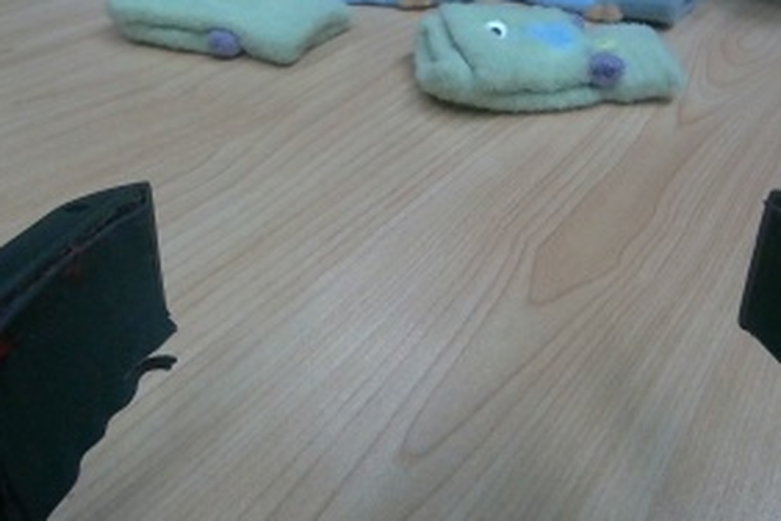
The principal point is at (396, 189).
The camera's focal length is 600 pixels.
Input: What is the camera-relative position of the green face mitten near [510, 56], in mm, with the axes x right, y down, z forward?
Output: [48, -55, 250]
